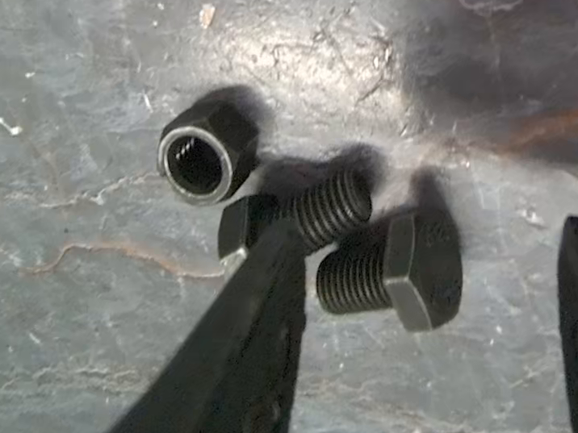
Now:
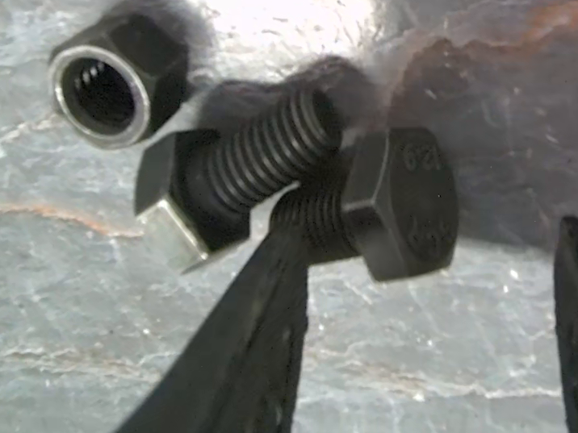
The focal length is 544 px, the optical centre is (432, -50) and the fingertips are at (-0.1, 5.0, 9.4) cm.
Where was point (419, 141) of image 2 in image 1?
[435, 221]
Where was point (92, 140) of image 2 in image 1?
[182, 197]
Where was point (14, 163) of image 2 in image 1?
[111, 209]
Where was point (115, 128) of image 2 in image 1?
[203, 190]
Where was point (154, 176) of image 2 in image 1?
[232, 232]
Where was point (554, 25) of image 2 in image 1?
[534, 134]
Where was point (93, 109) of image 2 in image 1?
[187, 174]
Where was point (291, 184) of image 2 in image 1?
[332, 243]
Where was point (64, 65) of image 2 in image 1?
[172, 140]
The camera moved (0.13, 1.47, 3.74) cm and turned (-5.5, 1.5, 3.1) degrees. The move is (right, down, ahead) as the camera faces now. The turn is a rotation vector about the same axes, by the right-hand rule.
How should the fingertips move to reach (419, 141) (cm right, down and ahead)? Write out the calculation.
Match in image 1: (435, 221)
Lens distortion: small, but non-square pixels can throw off triangulation
Depth by eye ≈ 9.8 cm
Right of the camera ≈ -0.2 cm
Down from the camera ≈ 3.2 cm
Offset = (right, down, depth) - fingertips = (-0.2, 3.2, 9.8) - (-0.1, 5.0, 9.4) = (-0.1, -1.8, 0.4) cm
Between the fingers? maybe
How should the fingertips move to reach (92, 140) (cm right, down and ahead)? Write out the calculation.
Match in image 1: (182, 197)
Lens distortion: small
Corrected for the turn = (182, 197) rotated by (5.5, -1.5, -3.1) degrees = (187, 152)
Shift in x = 187 - 92 = 95 px
Pixels from centre = 187 - 432 = -245 px
Depth = (focal length · move right - pixels from centre · move ahead) / shift = (544 · 0.13 - (-245) · 3.74) / 95 = (70.72 - (-916.3)) / 95 = 987.02 / 95 = 10.4 cm
Right of the camera ≈ -6.5 cm
Down from the camera ≈ 3.4 cm
Offset = (right, down, depth) - fingertips = (-6.5, 3.4, 10.4) - (-0.1, 5.0, 9.4) = (-6.4, -1.6, 1.0) cm
Between the fingers? no
